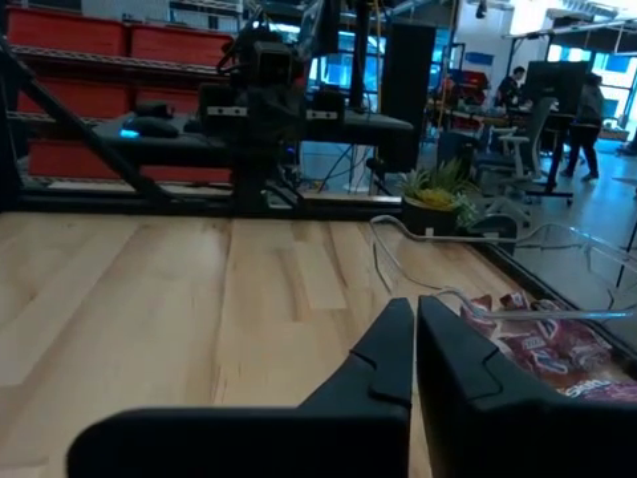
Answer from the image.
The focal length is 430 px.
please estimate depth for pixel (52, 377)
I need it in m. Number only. 0.353
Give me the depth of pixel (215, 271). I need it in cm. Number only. 54.9
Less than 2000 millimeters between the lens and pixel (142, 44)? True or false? False.
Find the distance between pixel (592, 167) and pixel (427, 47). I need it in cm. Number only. 322.8
